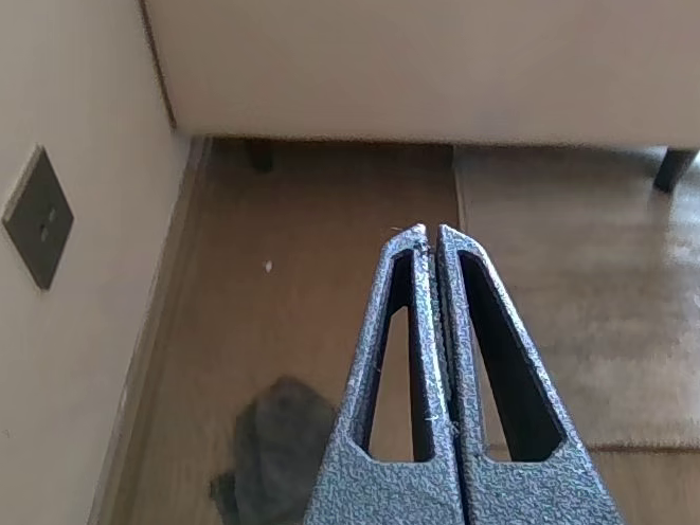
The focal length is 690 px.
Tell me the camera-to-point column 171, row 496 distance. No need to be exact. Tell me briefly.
That's 0.78 m.
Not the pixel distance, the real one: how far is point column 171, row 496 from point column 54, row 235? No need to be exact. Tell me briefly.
Looks like 0.35 m.
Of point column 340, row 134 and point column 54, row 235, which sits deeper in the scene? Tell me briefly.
Point column 340, row 134 is farther.
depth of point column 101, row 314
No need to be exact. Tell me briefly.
That's 0.71 m.
